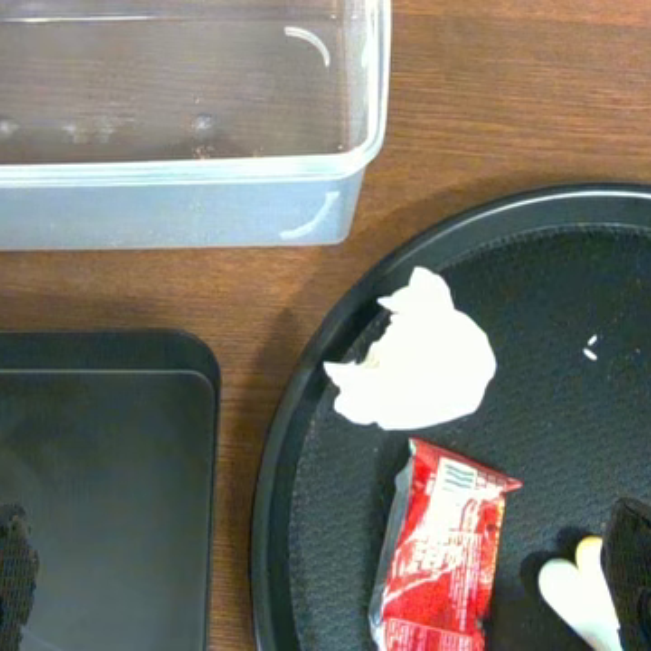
Operator: Tearing strips off a print of this image starting at its top, which of the crumpled white tissue or the red sachet near (x=445, y=545) is torn away first?
Robot: the crumpled white tissue
Operator: Is the red sachet near (x=445, y=545) closer to the image's left edge than to its right edge?
Robot: no
Operator: After mirroring the image top-to-bottom, which would appear higher, the crumpled white tissue or the red sachet near (x=445, y=545)?
Robot: the red sachet
